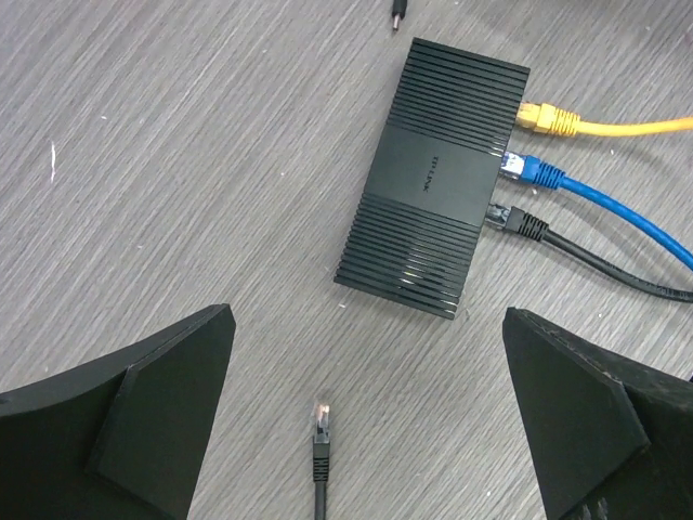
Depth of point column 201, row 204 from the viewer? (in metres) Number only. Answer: 0.286
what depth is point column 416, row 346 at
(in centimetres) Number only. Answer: 26.2
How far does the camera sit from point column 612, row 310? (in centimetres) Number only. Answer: 24.9
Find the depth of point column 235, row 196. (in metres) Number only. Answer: 0.284
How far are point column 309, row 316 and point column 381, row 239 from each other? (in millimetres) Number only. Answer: 65
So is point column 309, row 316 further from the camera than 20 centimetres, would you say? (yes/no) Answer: yes
